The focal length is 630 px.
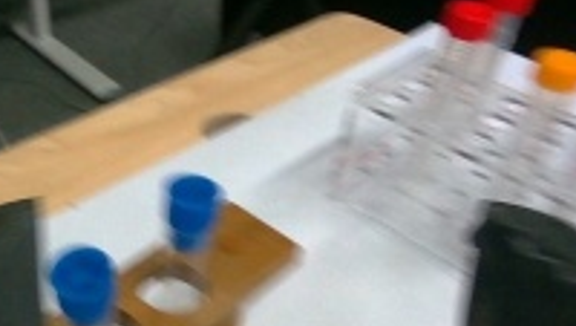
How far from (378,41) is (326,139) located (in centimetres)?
21.4

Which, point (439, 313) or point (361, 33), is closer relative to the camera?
point (439, 313)

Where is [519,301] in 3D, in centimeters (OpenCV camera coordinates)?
(3.1, 1.9, 8.7)

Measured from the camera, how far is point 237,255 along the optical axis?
21.2cm

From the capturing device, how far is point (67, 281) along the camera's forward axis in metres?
0.15

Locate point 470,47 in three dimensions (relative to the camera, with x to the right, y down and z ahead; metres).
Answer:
(0.081, -0.051, 0.302)

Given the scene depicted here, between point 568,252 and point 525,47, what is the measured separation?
110.4cm

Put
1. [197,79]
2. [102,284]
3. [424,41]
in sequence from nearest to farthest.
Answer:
[102,284]
[197,79]
[424,41]

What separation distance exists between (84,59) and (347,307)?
5.130 feet

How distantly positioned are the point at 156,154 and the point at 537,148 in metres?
0.24

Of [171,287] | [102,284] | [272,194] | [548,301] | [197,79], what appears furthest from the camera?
[197,79]

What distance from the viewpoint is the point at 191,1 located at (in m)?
2.11

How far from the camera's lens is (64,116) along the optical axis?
4.821 ft

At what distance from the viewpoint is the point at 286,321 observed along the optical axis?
0.30 metres

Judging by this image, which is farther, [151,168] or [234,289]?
[151,168]

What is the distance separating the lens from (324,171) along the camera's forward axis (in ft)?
1.33

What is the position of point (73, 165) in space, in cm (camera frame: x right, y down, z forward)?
(-14.4, 0.1, 40.4)

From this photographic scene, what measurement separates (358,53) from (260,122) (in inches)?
7.30

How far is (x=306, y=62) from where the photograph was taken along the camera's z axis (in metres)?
0.57

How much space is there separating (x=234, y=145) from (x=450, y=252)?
151 mm

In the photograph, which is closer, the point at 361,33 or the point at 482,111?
the point at 482,111

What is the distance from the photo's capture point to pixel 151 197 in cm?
35.9

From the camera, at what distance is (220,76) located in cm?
52.5
